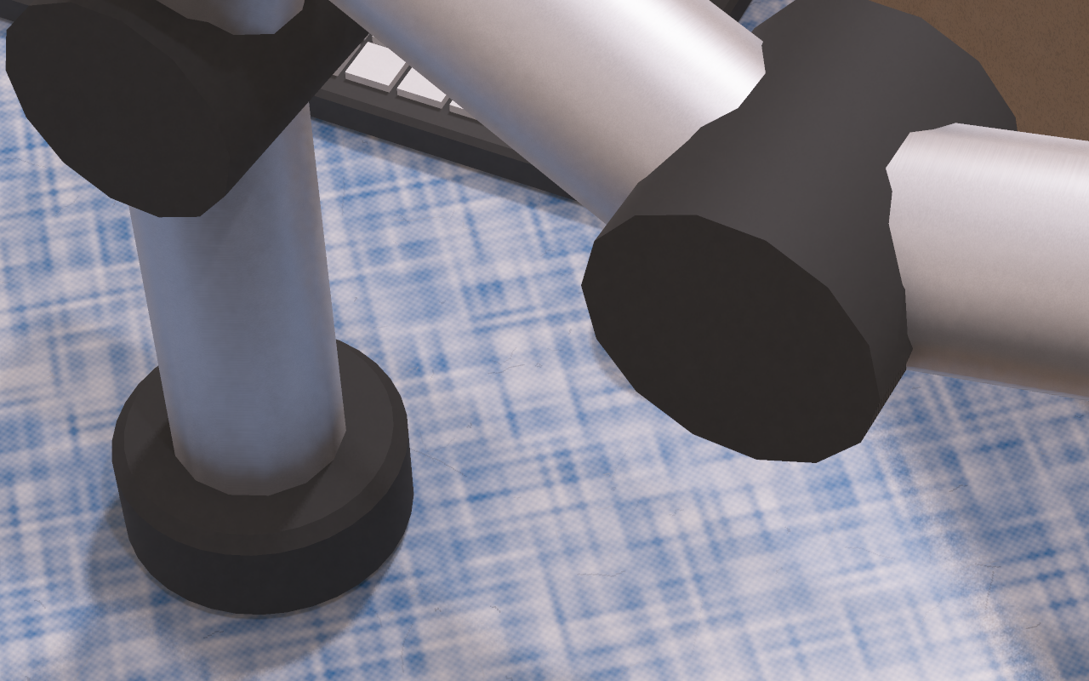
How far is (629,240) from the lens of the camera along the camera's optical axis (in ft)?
1.73

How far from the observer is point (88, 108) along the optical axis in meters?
0.65

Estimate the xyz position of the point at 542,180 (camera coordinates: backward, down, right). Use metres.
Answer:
(-0.886, -0.051, -0.001)

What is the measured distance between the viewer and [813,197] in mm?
516

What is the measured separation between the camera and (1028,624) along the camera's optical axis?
774 mm

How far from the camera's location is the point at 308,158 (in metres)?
0.70

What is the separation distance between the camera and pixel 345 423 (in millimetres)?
782

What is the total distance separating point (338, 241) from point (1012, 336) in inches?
15.46

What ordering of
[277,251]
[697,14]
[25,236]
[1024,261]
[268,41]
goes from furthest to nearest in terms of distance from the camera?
[25,236], [277,251], [268,41], [697,14], [1024,261]

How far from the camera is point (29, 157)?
907 millimetres

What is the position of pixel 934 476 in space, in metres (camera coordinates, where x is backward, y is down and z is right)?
(-0.810, 0.040, 0.114)

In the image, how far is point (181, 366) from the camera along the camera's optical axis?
732 millimetres

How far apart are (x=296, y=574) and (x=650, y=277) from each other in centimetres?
26.2

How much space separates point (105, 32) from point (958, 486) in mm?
303

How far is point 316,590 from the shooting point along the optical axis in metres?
0.77

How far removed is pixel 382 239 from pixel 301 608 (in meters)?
0.15

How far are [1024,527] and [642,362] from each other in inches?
10.92

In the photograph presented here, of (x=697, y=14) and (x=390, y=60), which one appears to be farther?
(x=390, y=60)

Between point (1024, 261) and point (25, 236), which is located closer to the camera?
point (1024, 261)

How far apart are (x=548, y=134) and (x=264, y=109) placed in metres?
0.12

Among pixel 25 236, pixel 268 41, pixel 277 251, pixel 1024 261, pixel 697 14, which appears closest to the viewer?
pixel 1024 261

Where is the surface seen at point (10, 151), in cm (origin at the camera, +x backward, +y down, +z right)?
(-90.9, -6.2, -17.4)

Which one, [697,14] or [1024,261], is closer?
[1024,261]
